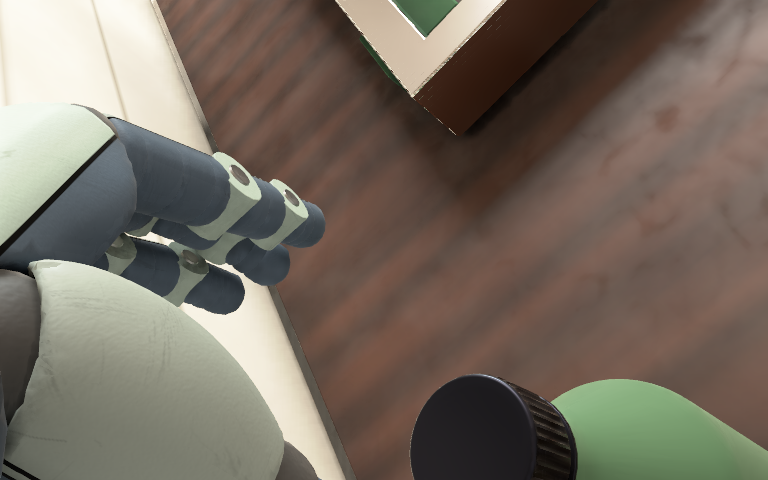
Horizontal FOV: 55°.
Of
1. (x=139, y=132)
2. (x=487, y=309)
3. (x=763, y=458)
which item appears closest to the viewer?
(x=139, y=132)

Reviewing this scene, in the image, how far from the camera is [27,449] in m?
0.073

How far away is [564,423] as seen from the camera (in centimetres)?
17.6

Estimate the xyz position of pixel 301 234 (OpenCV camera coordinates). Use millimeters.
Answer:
(-20, -1, 177)

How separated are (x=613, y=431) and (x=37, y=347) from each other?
0.529ft

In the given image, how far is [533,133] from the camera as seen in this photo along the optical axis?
45.9 cm

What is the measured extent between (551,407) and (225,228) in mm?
87

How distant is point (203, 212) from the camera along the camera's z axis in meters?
0.142

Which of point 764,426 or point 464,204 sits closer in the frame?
point 764,426

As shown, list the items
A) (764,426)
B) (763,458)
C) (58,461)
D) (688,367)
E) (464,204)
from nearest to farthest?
(58,461) < (763,458) < (764,426) < (688,367) < (464,204)

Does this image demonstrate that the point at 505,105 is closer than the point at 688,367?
No

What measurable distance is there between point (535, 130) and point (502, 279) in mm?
98

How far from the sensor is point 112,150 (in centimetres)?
10.8

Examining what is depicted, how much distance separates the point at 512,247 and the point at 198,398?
369 mm

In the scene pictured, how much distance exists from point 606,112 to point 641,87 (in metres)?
0.023

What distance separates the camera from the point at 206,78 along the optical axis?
2.438 feet

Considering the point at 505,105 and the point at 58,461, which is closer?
the point at 58,461

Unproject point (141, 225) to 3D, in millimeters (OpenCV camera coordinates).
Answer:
(-52, -3, 157)

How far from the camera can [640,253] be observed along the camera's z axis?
0.386 metres

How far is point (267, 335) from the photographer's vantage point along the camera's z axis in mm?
507

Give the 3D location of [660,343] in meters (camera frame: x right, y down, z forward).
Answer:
(0.136, 0.051, 0.362)

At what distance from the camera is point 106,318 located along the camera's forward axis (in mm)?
77
